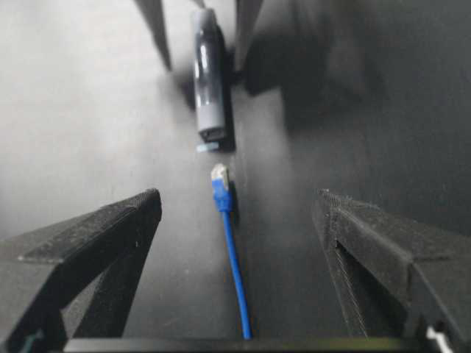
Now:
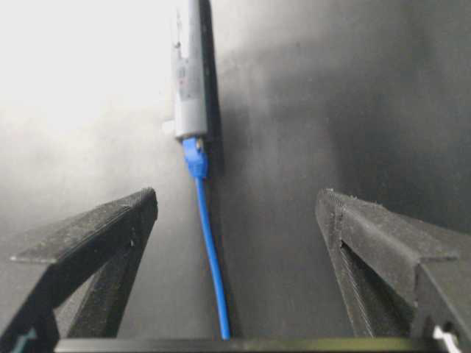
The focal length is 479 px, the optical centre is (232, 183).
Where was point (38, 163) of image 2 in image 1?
[91, 174]
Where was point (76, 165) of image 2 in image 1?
[123, 176]
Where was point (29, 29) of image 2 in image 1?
[87, 66]
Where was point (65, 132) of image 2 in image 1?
[114, 148]
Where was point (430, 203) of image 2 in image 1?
[426, 206]
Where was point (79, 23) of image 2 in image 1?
[129, 62]
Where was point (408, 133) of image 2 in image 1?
[407, 149]
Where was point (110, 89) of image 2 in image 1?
[153, 114]
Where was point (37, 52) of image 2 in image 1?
[93, 85]
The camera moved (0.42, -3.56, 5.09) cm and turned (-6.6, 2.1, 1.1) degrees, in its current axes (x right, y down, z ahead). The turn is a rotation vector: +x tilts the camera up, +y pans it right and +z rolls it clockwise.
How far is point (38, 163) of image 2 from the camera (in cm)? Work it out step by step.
Same point in image 1: (91, 174)
Lens distortion: small
Corrected for the turn = (91, 174) rotated by (6.6, -2.1, -1.1) degrees = (70, 121)
Disparity in y = 121 − 163 = -42 px
Pixels from centre = 121 − 183 = -62 px
Depth = (focal length × move down − pixels from centre × move ahead) / disparity = (479 × (-3.56) − (-62) × 5.09) / (-42) = (-1705.24 − (-315.58)) / (-42) = -1389.66 / (-42) = 33.1 cm
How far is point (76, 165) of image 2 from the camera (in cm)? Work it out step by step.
Same point in image 1: (123, 176)
Lens distortion: small
Corrected for the turn = (123, 176) rotated by (6.6, -2.1, -1.1) degrees = (103, 122)
Disparity in y = 122 − 165 = -43 px
Pixels from centre = 122 − 183 = -61 px
Depth = (focal length × move down − pixels from centre × move ahead) / disparity = (479 × (-3.56) − (-61) × 5.09) / (-43) = (-1705.24 − (-310.49)) / (-43) = -1394.75 / (-43) = 32.4 cm
